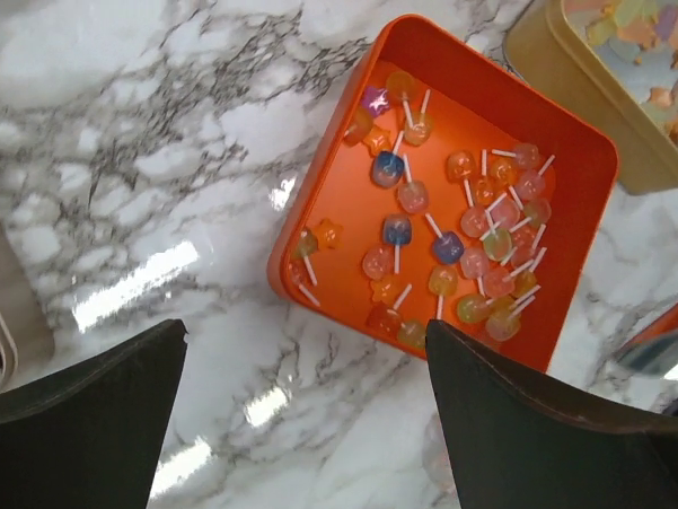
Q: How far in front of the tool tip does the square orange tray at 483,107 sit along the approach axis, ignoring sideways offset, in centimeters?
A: Approx. 21.3 centimeters
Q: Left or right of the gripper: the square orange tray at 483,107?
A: Right
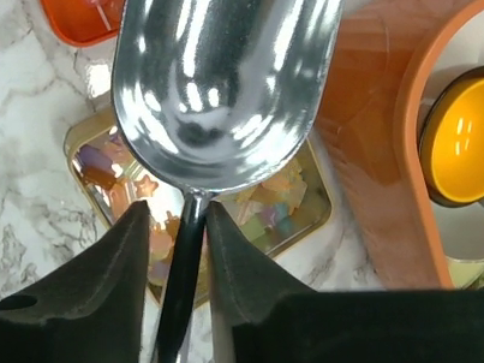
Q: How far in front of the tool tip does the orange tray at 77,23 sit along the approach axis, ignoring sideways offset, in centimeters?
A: Approx. 23.0 centimeters
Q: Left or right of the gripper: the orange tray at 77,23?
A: Left
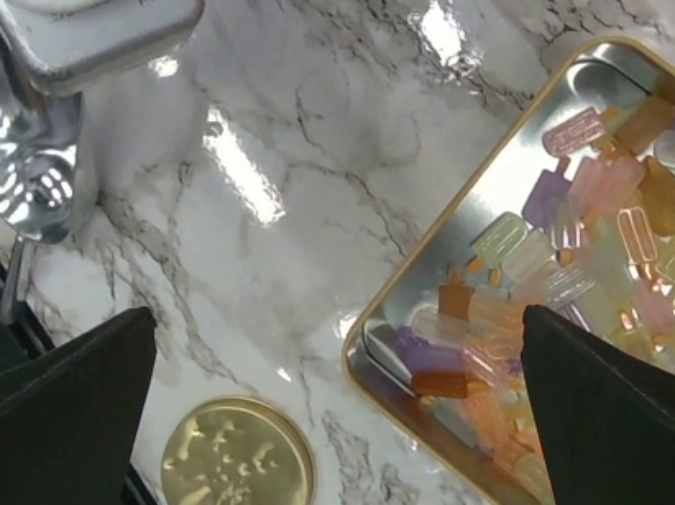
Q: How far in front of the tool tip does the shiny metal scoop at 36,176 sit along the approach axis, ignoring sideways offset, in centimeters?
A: Approx. 15.2 centimeters
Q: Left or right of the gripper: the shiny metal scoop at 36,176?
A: Left
